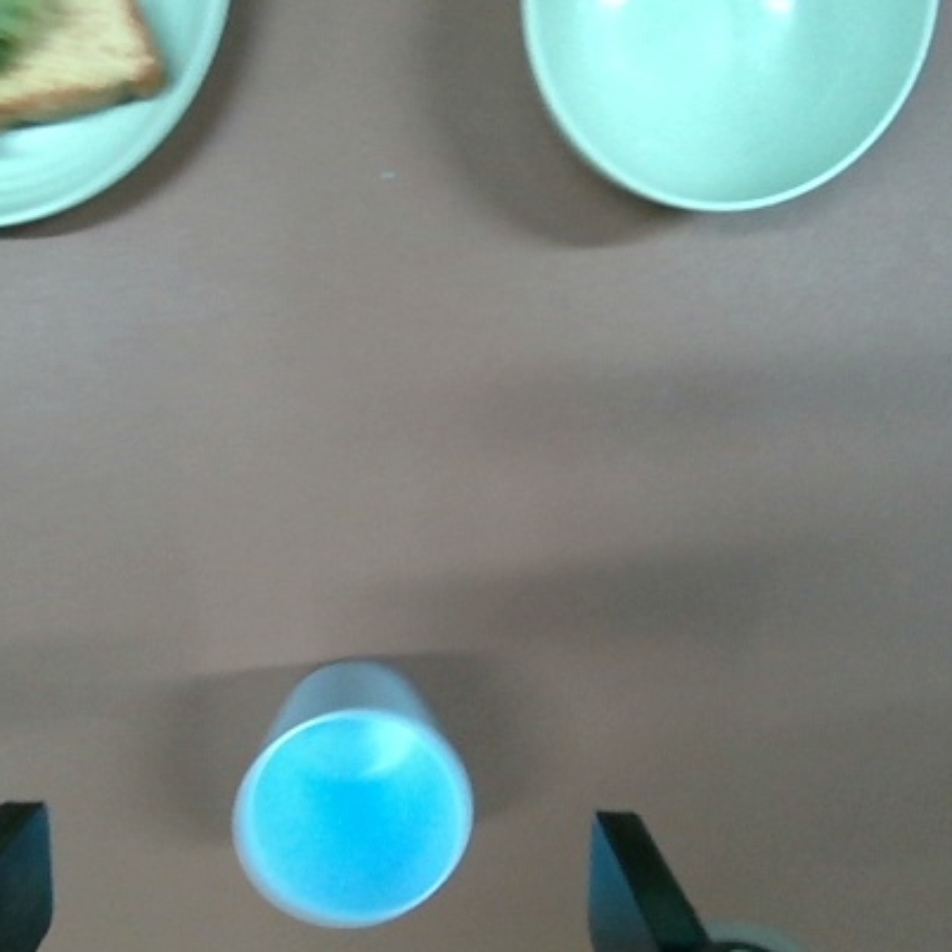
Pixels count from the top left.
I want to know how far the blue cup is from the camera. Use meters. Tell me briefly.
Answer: The blue cup is at a depth of 0.375 metres.
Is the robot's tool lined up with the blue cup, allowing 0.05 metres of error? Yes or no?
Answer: no
